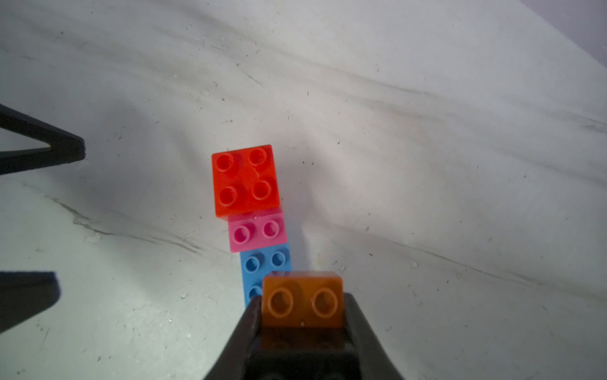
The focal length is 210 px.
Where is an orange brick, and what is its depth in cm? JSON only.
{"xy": [302, 297], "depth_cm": 8.1}
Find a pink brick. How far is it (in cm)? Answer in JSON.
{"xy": [256, 230], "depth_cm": 11.6}
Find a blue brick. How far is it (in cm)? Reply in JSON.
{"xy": [268, 259], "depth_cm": 12.6}
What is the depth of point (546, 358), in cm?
14.8
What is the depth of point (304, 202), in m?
0.164
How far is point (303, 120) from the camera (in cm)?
18.1
